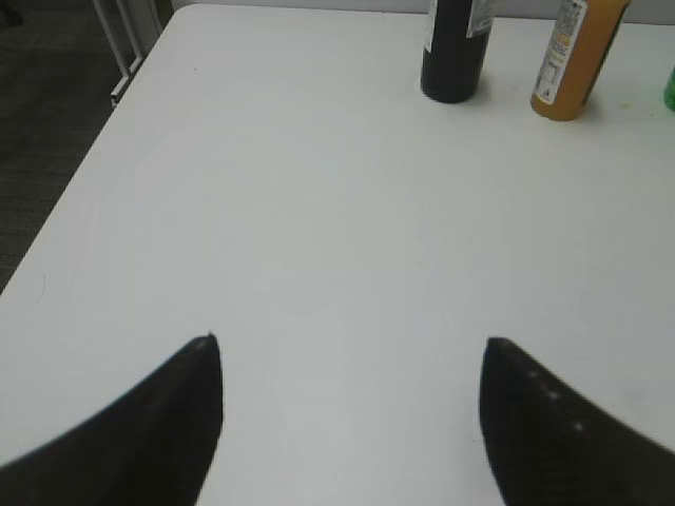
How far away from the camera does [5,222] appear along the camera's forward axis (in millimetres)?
1337

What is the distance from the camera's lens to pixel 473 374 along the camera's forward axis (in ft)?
1.11

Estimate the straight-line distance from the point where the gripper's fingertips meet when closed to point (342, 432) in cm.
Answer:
21.5

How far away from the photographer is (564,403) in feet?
0.29

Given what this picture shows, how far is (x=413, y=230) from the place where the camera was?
1.375ft

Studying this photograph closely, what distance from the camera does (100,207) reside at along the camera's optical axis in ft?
1.44

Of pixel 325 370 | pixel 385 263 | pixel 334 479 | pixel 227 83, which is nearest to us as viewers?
pixel 334 479

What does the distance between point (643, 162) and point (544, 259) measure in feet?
0.53

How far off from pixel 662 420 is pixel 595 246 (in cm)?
13.7

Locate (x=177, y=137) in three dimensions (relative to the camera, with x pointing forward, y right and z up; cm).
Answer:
(49.7, -15.3, 9.4)

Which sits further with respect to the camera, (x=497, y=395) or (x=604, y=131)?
(x=604, y=131)

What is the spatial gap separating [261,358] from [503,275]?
0.617ft

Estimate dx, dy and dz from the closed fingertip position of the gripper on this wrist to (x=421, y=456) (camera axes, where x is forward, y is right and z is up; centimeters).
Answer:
(18.8, 4.7, -9.5)

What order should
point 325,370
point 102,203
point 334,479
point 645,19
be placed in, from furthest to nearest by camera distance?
point 645,19, point 102,203, point 325,370, point 334,479

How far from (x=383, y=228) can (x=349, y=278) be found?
0.189 feet

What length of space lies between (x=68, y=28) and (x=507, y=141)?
1973mm

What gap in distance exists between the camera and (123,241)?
0.41 meters

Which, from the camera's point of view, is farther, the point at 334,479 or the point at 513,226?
the point at 513,226

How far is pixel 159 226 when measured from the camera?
1.392ft

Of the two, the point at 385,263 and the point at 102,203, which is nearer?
the point at 385,263

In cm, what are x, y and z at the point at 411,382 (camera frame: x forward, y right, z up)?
(33.7, 4.8, -9.5)

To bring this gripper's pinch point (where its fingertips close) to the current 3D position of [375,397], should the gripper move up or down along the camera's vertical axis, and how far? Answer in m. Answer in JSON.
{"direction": "down", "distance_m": 0.068}

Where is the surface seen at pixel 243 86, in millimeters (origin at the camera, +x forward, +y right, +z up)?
(550, -100, 157)

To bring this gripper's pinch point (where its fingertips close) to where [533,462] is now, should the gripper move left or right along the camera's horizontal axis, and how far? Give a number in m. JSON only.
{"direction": "right", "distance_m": 0.031}

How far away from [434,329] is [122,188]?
290 mm

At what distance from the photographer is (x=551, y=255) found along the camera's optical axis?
15.83 inches

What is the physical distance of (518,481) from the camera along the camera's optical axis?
97 mm
